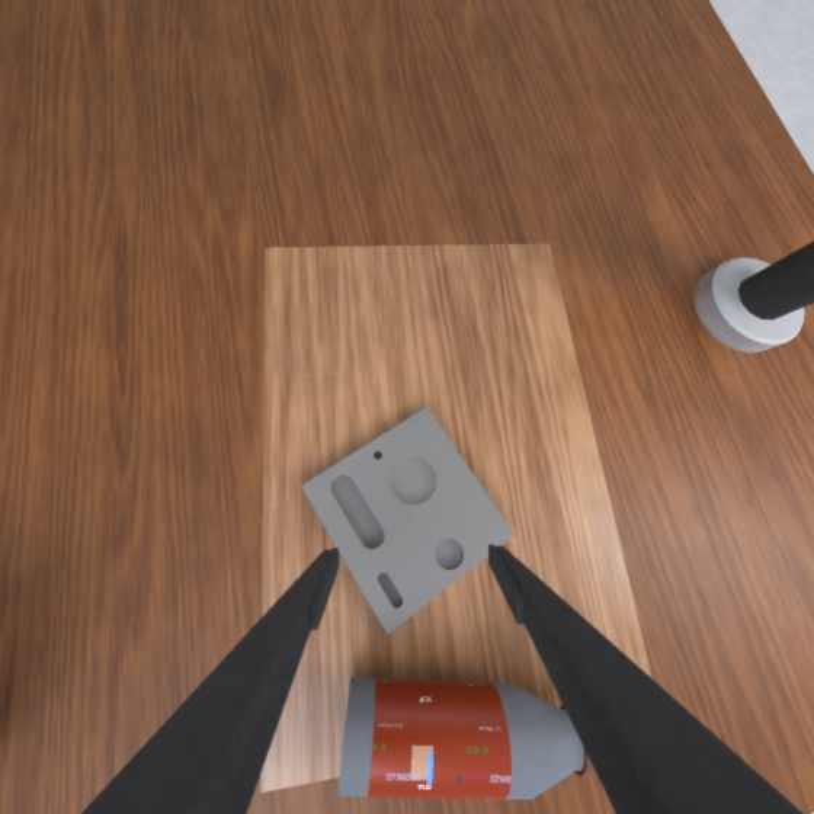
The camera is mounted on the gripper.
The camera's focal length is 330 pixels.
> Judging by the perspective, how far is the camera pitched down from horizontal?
75 deg
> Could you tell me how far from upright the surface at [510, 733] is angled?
57 deg
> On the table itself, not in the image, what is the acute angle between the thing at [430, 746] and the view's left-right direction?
5 deg
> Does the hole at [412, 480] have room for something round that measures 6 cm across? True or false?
False
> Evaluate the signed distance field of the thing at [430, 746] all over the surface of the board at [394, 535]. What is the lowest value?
2 cm
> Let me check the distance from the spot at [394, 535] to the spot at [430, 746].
11 cm
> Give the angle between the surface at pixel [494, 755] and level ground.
12 deg
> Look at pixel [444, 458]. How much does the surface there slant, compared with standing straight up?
90 deg
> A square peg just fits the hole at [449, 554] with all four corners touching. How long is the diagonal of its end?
2 cm
